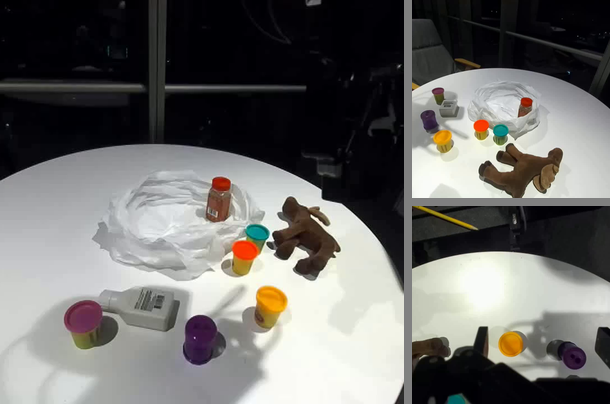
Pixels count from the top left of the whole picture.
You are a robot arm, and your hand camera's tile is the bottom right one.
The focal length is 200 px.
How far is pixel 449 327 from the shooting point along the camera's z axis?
1.522 feet

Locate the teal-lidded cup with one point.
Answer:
(456, 399)

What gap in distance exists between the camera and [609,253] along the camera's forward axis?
3.849 feet

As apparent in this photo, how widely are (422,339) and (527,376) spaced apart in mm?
258

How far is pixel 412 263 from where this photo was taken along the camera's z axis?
0.47 m

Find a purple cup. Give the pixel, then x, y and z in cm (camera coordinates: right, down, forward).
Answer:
[573, 357], at (12.3, 10.5, 40.6)

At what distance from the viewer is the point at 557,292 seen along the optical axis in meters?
0.45

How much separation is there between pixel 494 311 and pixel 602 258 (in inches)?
37.49

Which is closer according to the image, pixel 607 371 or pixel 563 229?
pixel 607 371

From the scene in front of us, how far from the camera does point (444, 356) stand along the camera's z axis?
45.2cm

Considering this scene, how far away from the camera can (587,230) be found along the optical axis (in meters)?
1.17

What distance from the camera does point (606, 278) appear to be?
1180 mm

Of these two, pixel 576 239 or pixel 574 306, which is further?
pixel 576 239

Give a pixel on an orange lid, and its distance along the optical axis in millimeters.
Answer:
[511, 343], 401 millimeters

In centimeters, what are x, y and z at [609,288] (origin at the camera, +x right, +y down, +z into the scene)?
(21.4, -3.7, 44.8)

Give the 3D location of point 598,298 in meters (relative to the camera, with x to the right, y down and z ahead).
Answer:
(0.192, -0.015, 0.450)

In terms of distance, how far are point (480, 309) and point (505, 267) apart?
0.363 feet

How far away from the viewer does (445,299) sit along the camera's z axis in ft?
1.50

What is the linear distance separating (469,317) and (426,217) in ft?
0.73

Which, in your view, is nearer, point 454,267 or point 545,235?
point 454,267
